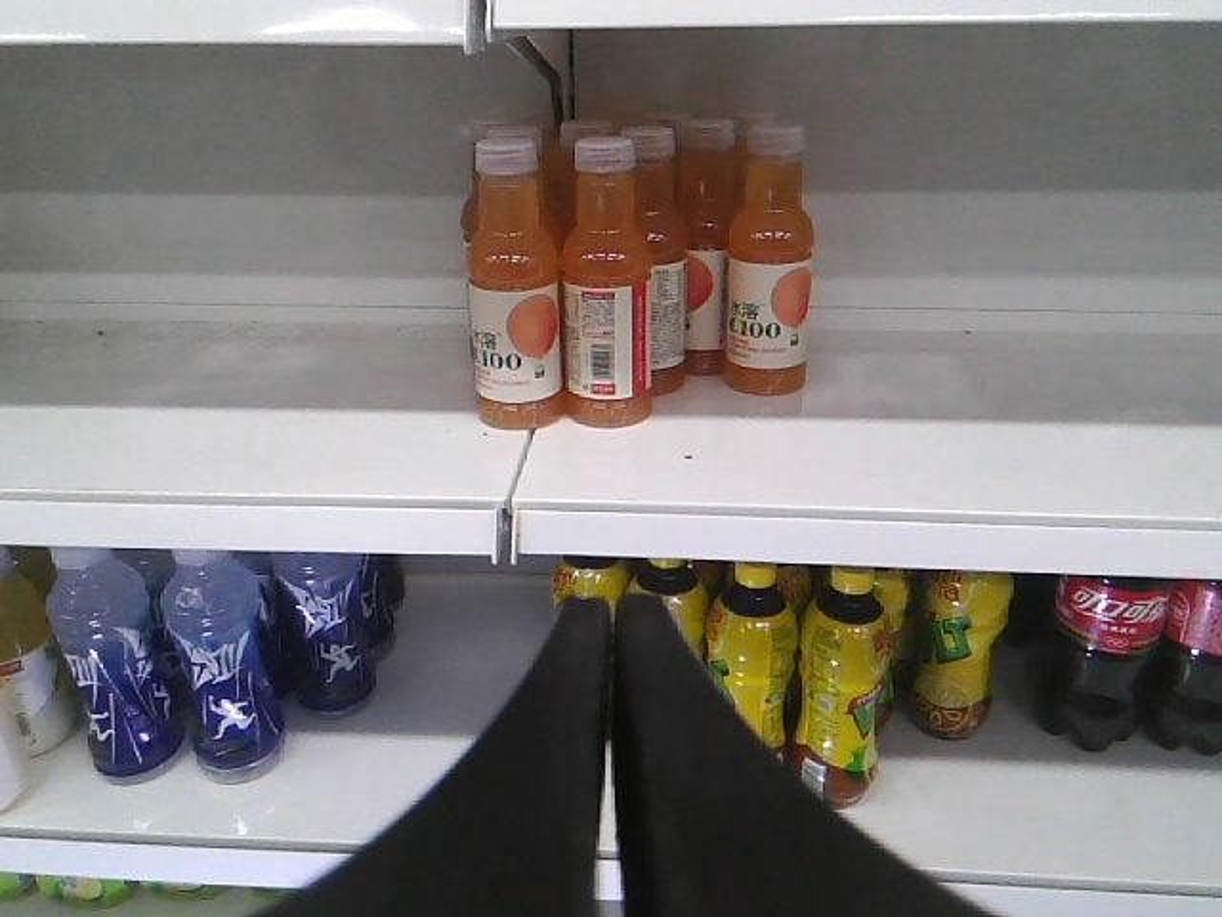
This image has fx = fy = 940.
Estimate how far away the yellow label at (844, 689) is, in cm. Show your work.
Physical size ≈ 5.4 cm
Edges: (803, 685), (879, 693)
Size in the image = √((879 - 803)² + (693 - 685)²) = 76 px
Distance = focal length × physical size / size in the image = 940 × 5.4 / 76 = 66.8 cm
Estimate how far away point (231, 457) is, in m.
0.642
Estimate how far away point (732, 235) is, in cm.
69.9
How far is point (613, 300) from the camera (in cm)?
63.6
